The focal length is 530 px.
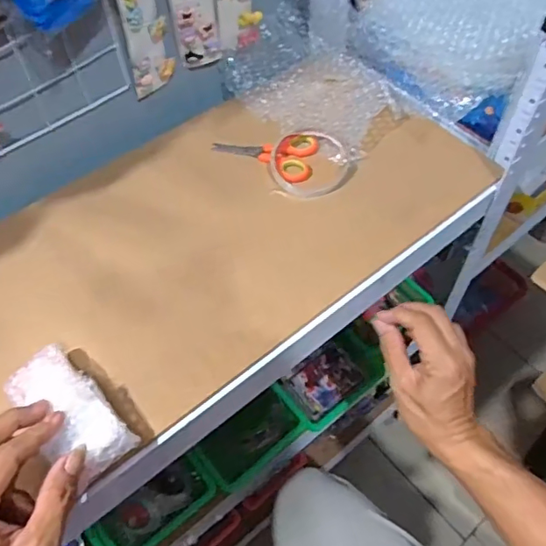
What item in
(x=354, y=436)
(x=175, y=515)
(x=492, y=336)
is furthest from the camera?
(x=492, y=336)

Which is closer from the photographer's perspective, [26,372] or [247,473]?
[26,372]

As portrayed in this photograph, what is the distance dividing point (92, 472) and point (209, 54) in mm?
445

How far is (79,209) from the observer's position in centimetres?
55.3

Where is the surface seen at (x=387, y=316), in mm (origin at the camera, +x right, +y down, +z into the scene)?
(106, 40, 492)

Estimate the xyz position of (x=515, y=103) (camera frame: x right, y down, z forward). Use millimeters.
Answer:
(237, -165, 512)

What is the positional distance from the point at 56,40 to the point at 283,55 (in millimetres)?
254

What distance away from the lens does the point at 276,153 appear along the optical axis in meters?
0.574

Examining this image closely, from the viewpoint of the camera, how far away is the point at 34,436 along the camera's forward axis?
14.71 inches

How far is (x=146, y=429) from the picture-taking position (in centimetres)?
42.4

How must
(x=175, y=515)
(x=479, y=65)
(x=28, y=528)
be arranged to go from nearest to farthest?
(x=28, y=528) → (x=479, y=65) → (x=175, y=515)

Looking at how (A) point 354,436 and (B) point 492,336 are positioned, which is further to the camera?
(B) point 492,336

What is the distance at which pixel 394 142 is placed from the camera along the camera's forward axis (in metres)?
0.587

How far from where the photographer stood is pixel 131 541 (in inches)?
24.05

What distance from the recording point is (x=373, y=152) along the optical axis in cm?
58.2

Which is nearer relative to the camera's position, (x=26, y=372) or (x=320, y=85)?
(x=26, y=372)

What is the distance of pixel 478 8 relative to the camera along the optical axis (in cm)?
57.9

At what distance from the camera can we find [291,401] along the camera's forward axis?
2.260ft

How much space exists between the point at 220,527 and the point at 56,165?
0.618m

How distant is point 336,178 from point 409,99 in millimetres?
154

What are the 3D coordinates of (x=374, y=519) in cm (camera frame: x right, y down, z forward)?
(11.1, 26.8, 58.3)

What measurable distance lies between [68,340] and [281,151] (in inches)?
11.30
